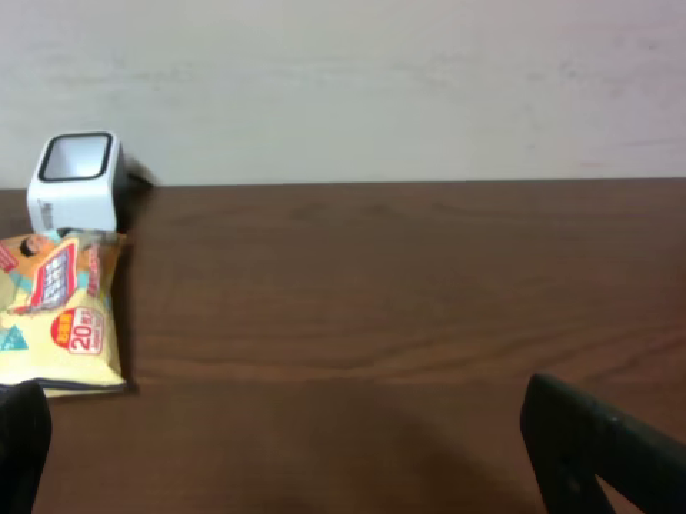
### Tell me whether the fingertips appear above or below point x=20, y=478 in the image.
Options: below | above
above

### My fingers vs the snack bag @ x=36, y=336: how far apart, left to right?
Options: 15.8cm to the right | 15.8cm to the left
15.8cm to the left

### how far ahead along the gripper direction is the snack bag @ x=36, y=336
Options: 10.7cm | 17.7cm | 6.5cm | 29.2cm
17.7cm

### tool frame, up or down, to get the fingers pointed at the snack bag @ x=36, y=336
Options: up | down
down

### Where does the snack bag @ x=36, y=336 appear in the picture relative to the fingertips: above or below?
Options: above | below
above

